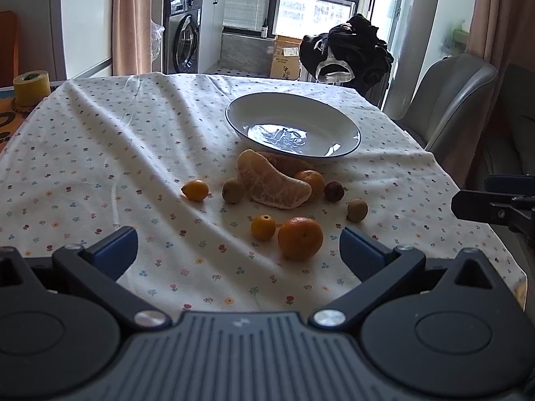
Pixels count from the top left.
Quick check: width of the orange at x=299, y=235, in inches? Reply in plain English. The estimated width of the orange at x=299, y=235 is 1.7in.
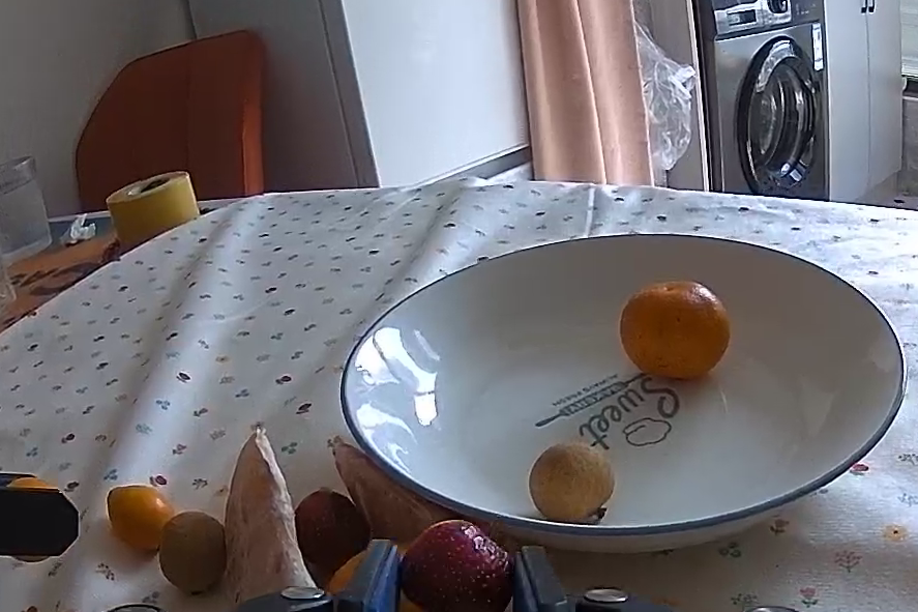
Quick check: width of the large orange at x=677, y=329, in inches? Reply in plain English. The estimated width of the large orange at x=677, y=329 is 1.7in.
